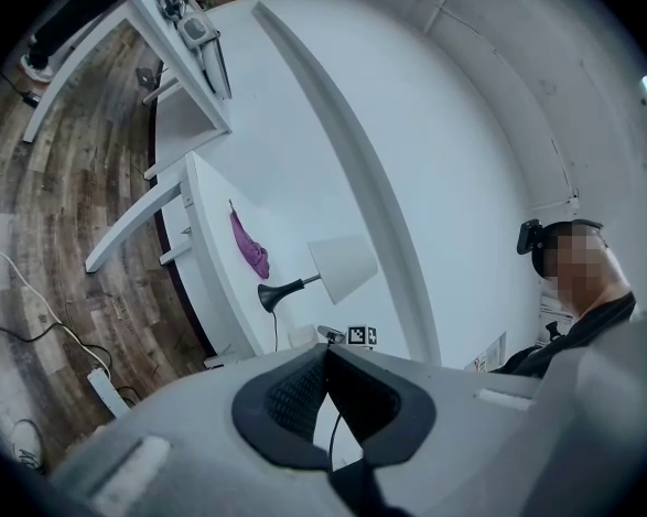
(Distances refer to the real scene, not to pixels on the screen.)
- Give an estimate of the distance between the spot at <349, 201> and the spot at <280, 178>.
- My estimate is 42.6 centimeters.
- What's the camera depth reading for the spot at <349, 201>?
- Maybe 93.9 centimeters.
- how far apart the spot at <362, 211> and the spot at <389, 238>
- Somewhere around 23.3 centimeters.
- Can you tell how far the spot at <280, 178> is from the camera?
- Roughly 90.4 centimeters from the viewpoint.
